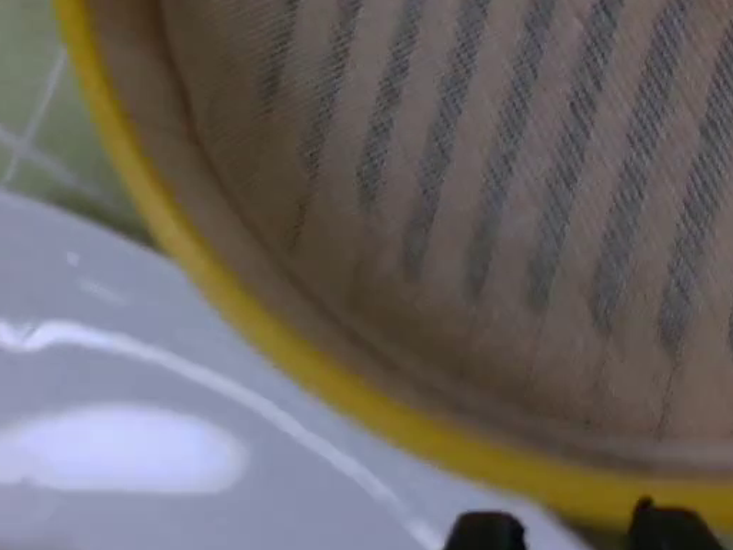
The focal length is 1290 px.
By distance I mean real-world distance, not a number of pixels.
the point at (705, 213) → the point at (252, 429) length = 4.5 in
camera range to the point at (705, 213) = 9.8 in
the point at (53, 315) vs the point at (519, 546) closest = the point at (519, 546)
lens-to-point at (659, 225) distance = 9.9 in
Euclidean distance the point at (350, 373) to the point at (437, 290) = 1.4 in
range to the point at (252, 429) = 11.7 in
